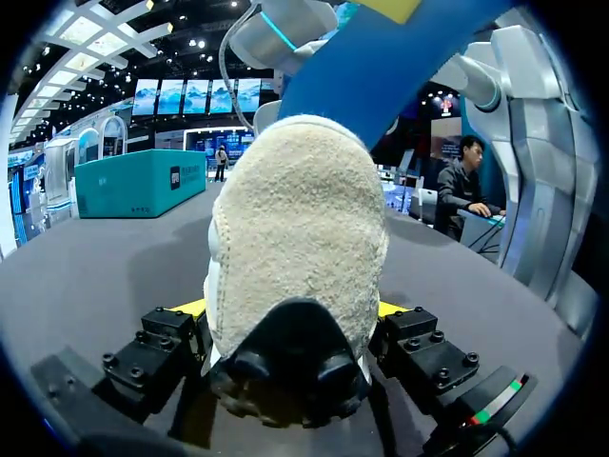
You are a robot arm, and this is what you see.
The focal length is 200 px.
How far does the camera sit from point x=231, y=229?
=> about 2.4 in
Need depth of point x=363, y=302 from the camera.
=> about 2.4 in
how far apart point x=226, y=129 and point x=165, y=269
=> about 218.2 in
what depth is point x=165, y=269 at
=> about 7.1 in
i need the depth for point x=226, y=129
=> about 184.7 in
Which object lies further away from the lens, point x=443, y=182 or point x=321, y=164?
=> point x=443, y=182
Distance of point x=402, y=216 from the lens?
=> about 18.6 in
